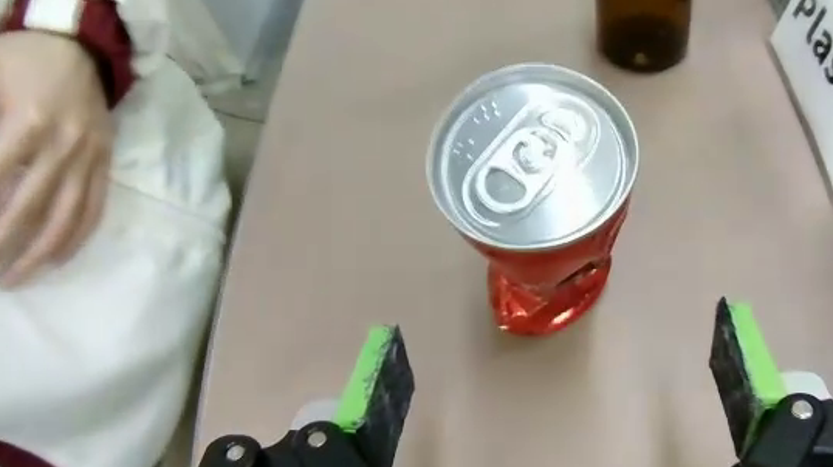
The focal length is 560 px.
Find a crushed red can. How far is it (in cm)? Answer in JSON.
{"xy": [533, 150], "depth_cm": 13.4}
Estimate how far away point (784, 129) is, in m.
0.259
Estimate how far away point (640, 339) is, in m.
0.219
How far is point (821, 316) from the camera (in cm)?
20.2
